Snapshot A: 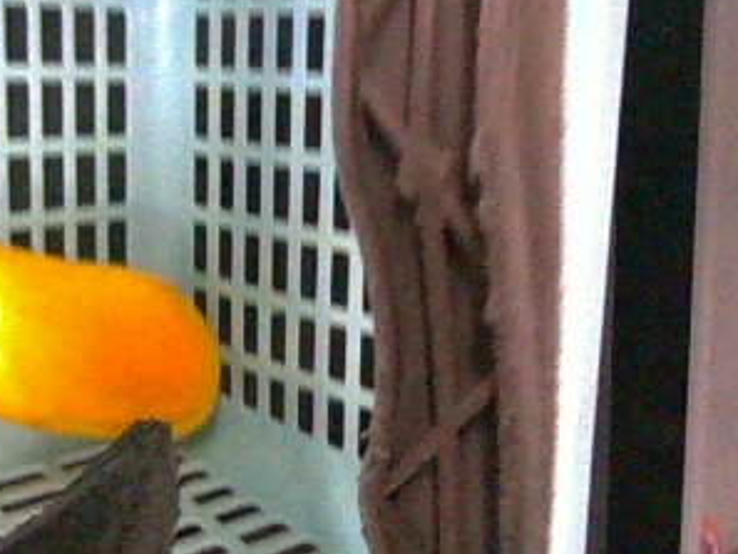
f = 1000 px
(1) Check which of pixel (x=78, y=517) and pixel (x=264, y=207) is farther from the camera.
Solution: pixel (x=264, y=207)
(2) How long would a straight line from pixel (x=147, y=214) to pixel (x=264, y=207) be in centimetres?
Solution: 5.8
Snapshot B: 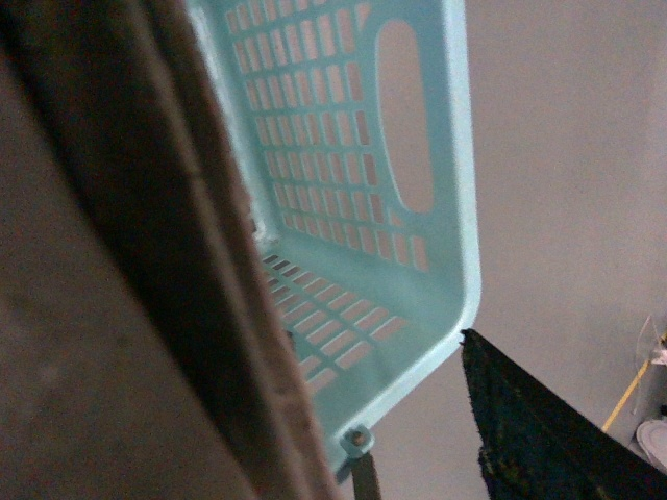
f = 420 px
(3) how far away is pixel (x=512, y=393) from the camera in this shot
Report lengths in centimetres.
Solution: 7.7
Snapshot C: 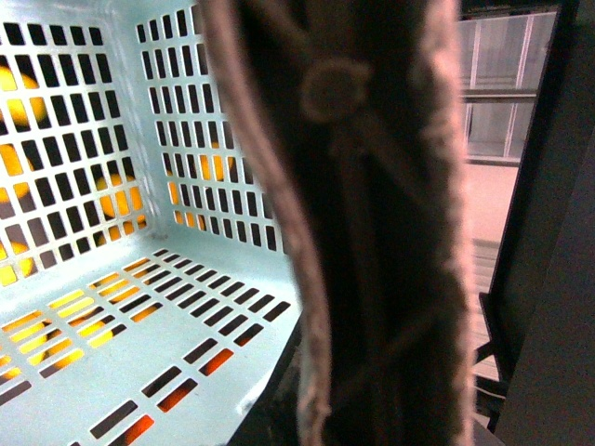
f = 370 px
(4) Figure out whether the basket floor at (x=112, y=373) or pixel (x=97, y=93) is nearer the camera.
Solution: basket floor at (x=112, y=373)
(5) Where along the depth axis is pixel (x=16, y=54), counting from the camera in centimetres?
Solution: 23.8
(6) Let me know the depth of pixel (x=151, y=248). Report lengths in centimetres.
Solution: 32.5
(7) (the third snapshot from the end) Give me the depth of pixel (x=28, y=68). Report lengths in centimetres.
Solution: 35.3
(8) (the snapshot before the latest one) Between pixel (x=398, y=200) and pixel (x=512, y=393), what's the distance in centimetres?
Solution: 20.5
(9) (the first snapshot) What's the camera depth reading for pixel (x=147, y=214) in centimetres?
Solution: 39.9
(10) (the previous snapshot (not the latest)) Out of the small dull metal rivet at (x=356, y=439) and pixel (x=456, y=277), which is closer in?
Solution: small dull metal rivet at (x=356, y=439)
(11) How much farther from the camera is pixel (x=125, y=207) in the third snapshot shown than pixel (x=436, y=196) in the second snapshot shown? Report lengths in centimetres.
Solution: 7.8
